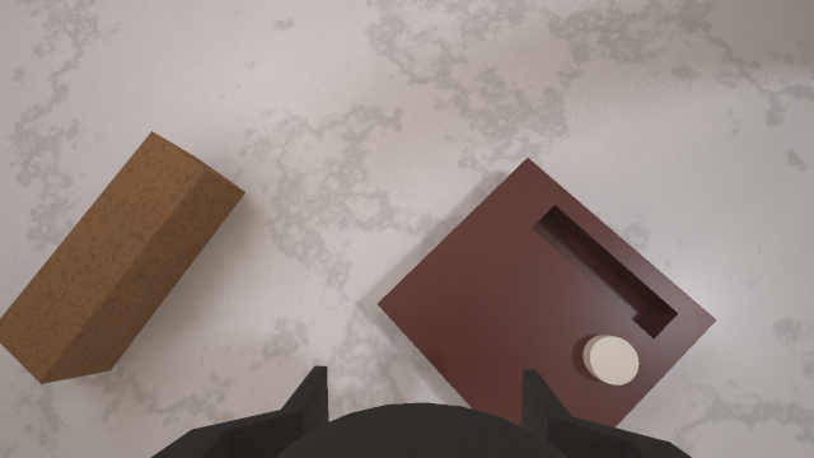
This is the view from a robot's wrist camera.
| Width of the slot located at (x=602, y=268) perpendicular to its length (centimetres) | 1.7 |
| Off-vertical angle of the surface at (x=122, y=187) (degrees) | 90 |
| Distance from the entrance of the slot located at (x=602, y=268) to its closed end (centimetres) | 1.8 |
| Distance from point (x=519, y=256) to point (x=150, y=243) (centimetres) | 18.8 |
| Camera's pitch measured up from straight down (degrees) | 13 |
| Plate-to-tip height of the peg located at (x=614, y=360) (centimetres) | 0.8 |
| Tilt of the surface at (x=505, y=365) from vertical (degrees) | 90 |
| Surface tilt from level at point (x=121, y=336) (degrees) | 90 |
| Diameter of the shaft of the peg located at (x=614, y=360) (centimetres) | 2.0 |
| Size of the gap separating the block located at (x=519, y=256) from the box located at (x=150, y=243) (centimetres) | 11.3 |
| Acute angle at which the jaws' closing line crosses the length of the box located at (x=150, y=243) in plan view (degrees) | 56 |
